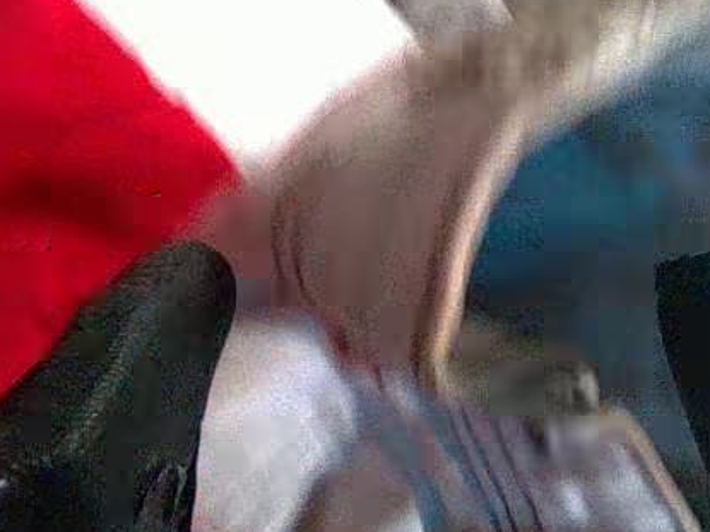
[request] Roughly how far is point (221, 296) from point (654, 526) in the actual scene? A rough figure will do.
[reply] about 3 inches
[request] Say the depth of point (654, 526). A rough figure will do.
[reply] about 4 inches
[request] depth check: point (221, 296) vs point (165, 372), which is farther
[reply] point (221, 296)
